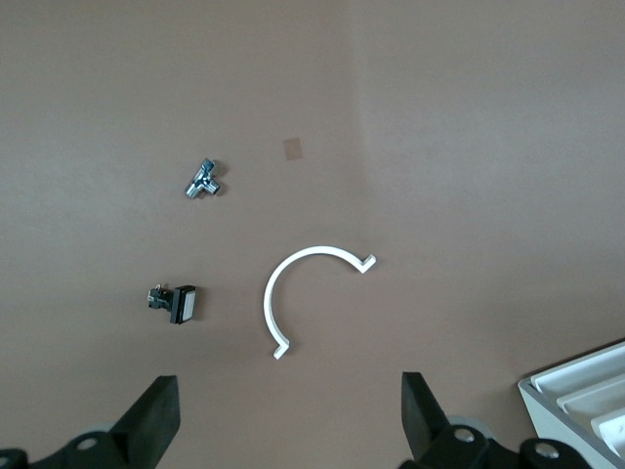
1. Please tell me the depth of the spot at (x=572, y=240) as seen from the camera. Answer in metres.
0.539 m
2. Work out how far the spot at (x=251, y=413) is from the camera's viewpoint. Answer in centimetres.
55.8 cm
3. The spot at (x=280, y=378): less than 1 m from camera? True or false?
True
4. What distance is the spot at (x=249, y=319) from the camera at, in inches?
21.7 in
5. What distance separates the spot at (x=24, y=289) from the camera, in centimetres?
55.0 cm
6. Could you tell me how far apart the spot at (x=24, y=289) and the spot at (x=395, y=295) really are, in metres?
0.543 m
